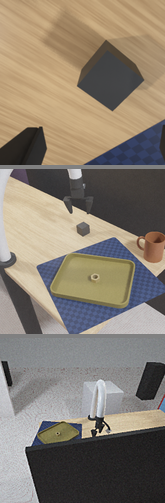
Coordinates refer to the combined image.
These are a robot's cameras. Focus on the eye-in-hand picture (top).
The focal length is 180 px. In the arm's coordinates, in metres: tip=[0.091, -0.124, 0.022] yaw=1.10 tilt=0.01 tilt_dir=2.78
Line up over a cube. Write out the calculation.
Cube: pixel (109, 76)
Spot straight below the gripper: (101, 86)
Offset right in the image ≈ 0.008 m
Offset up in the image ≈ 0.009 m
Image right, in the arm's axes = (cos(yaw), sin(yaw)) = (cos(1.10), sin(1.10)) = (0.454, 0.891)
Image up, in the arm's axes = (-sin(yaw), cos(yaw)) = (-0.891, 0.454)
Move = offset right × image right + offset up × image up = 0.008 × (0.454, 0.891) + 0.009 × (-0.891, 0.454) = (-0.004, 0.011) m
New position = tip + move = (0.091, -0.124) + (-0.004, 0.011) = (0.087, -0.113) m
Distance to move = √((-0.004)² + 0.011²) = 0.012 m
Lined up to begin with (within 0.02 m)? 0.012 < 0.02, so yes
